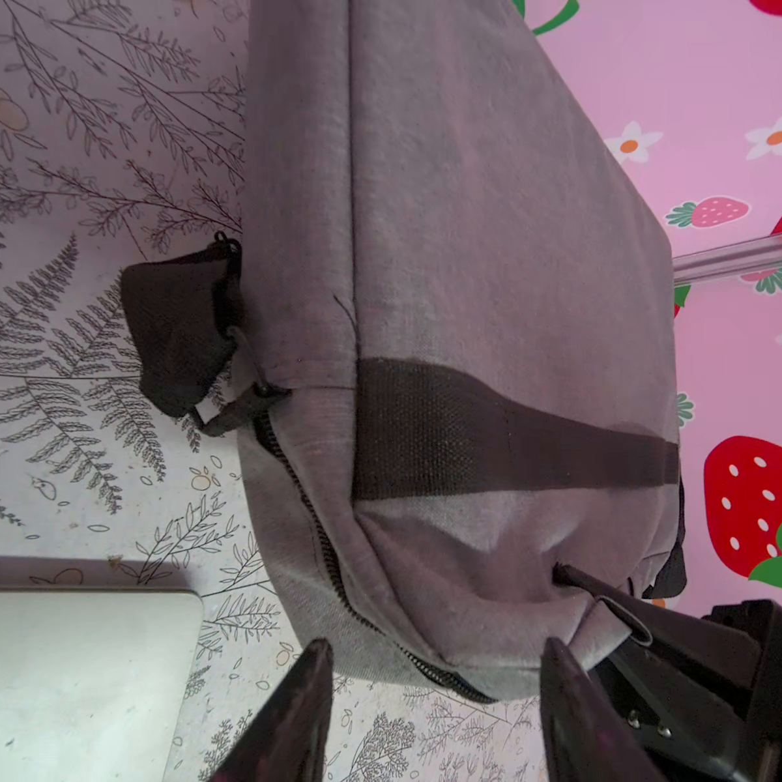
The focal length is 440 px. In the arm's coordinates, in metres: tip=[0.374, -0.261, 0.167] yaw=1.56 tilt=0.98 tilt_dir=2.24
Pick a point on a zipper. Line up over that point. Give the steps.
Zipper: at (305, 500)
Where the gripper would land: (356, 614)
Error right in the image: about -0.005 m
Error up in the image: about 0.026 m
Image right, in the arm's axes = (cos(yaw), sin(yaw)) = (cos(1.56), sin(1.56)) = (0.011, 1.000)
Image up, in the arm's axes = (-sin(yaw), cos(yaw)) = (-1.000, 0.011)
Move = error right * image right + error up * image up = -0.005 * (0.011, 1.000) + 0.026 * (-1.000, 0.011) = (-0.026, -0.005) m
Target = tip + move = (0.374, -0.261) + (-0.026, -0.005) = (0.348, -0.266) m
Length of the move = sqrt((-0.026)^2 + (-0.005)^2) = 0.026 m
Lined up before moving (within 0.02 m)? 0.026 >= 0.02, so no
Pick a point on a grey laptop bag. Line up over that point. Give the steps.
Grey laptop bag: at (473, 235)
Where the gripper would land: (356, 614)
Error right in the image: about 0.059 m
Error up in the image: about 0.117 m
Image right, in the arm's axes = (cos(yaw), sin(yaw)) = (cos(1.56), sin(1.56)) = (0.011, 1.000)
Image up, in the arm's axes = (-sin(yaw), cos(yaw)) = (-1.000, 0.011)
Move = error right * image right + error up * image up = 0.059 * (0.011, 1.000) + 0.117 * (-1.000, 0.011) = (-0.116, 0.060) m
Target = tip + move = (0.374, -0.261) + (-0.116, 0.060) = (0.258, -0.201) m
Length of the move = sqrt((-0.116)^2 + 0.060^2) = 0.131 m
Lined up before moving (within 0.02 m)? 0.131 >= 0.02, so no
